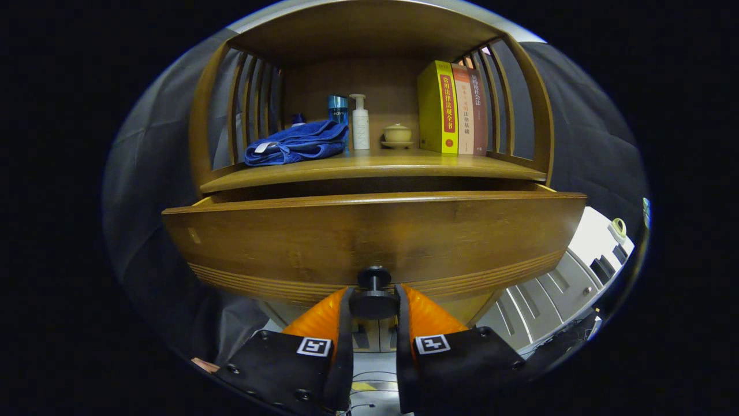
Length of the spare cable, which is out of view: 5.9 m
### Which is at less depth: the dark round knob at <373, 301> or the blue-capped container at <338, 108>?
The dark round knob.

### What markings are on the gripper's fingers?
Black-and-white square tags

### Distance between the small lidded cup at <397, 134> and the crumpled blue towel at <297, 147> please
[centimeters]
28 cm.

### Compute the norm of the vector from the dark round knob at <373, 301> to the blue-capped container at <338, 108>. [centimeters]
51 cm.

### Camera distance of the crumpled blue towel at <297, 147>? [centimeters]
27 cm.

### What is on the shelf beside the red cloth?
The cloth on the shelf is blue, not red, and bottles stand beside it.

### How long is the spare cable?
5.9 m

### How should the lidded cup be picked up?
Gently, keeping it upright

